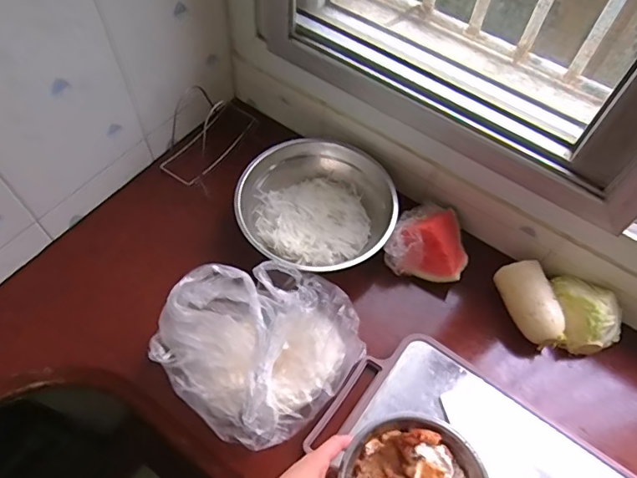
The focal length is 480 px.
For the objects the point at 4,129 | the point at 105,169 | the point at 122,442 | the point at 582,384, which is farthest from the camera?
the point at 122,442

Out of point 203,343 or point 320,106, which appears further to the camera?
point 320,106

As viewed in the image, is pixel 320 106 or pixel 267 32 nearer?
pixel 267 32

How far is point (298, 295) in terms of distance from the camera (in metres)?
0.595

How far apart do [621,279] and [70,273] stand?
761 millimetres

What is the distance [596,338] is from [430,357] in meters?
0.217

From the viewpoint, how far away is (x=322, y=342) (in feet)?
1.960

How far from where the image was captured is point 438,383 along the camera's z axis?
24.20 inches

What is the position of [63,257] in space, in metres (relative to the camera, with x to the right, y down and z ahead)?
(-0.365, 0.027, 0.688)

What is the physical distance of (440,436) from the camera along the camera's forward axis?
1.761ft

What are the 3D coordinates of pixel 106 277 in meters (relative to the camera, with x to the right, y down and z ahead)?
(-0.297, 0.055, 0.675)

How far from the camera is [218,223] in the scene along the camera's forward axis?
777mm

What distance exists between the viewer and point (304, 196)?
2.502 ft

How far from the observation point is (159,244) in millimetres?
730

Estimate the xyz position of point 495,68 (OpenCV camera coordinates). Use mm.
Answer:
(307, -295, 835)

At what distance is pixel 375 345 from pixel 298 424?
157 mm

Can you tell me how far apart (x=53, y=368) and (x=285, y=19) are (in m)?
0.567

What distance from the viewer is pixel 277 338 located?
58.6 centimetres

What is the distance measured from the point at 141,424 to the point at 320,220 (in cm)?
83.9

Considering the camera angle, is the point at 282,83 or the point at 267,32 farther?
the point at 282,83

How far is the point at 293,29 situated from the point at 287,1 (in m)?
0.038

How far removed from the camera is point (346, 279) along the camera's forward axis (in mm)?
782

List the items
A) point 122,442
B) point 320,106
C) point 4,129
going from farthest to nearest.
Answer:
point 122,442
point 320,106
point 4,129
